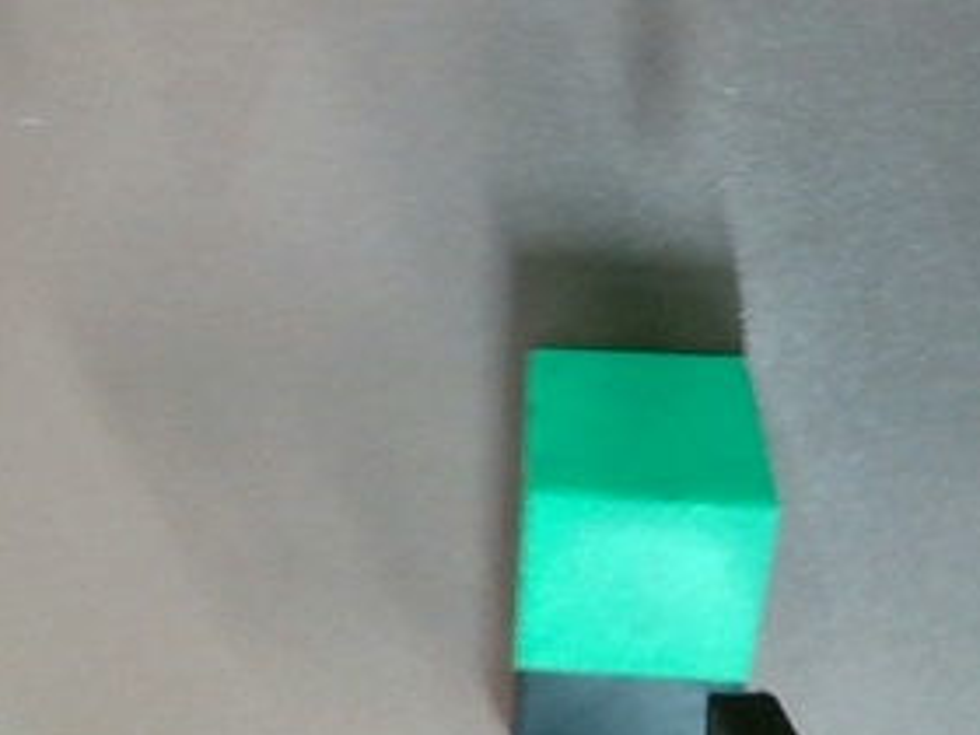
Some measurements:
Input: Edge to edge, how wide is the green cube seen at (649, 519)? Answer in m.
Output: around 0.03 m
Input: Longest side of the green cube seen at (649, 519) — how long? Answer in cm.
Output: around 5 cm
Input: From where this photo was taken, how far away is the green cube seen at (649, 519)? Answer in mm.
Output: around 183 mm
